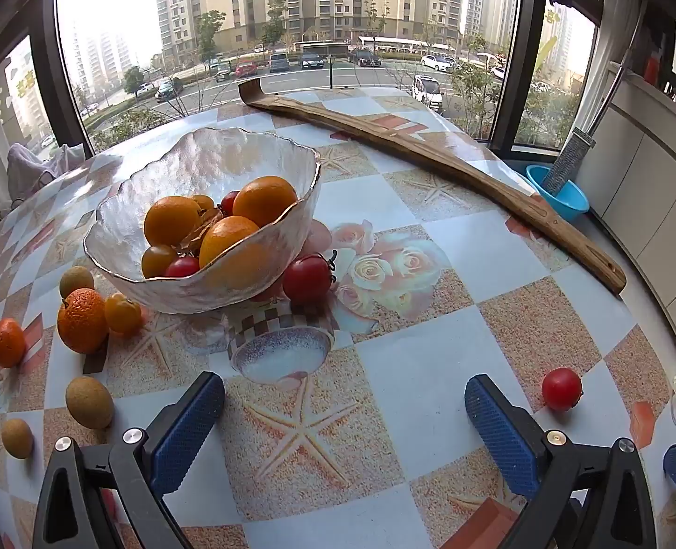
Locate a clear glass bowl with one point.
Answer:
(266, 146)

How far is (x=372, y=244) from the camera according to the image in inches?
6.39

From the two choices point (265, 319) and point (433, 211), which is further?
point (433, 211)

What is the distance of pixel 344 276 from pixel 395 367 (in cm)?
5.5

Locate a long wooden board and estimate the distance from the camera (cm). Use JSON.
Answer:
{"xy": [434, 151], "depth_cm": 21.1}

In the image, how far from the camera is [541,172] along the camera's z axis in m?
1.128

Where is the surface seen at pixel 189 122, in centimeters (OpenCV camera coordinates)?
(-19.5, -20.4, 30.6)

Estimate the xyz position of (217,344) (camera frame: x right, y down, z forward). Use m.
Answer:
(-0.056, 0.032, 0.124)

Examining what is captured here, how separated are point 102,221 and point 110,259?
0.079ft

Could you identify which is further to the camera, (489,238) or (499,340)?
(489,238)

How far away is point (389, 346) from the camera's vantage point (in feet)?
0.402

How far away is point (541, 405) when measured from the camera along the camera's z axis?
3.87 inches

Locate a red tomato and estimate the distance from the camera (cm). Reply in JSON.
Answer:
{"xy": [307, 279], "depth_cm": 12.7}

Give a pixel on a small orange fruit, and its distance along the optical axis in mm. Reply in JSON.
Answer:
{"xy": [122, 313], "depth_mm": 117}

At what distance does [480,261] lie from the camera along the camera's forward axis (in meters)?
0.153

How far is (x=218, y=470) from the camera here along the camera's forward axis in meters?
0.087

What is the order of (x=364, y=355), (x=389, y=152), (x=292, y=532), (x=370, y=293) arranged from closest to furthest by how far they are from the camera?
(x=292, y=532), (x=364, y=355), (x=370, y=293), (x=389, y=152)

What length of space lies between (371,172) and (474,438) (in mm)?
190

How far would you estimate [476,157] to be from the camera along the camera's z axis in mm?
231

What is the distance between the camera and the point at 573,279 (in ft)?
0.465

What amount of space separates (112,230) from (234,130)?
9.7cm
